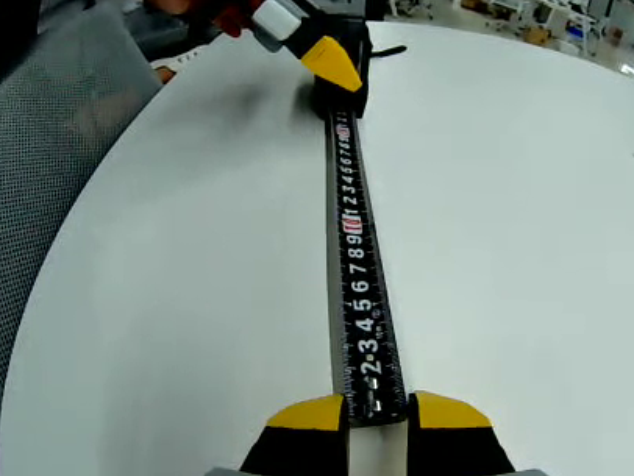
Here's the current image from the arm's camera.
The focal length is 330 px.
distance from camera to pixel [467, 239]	0.18 metres
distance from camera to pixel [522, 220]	0.19 metres
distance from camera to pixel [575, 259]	0.16 metres
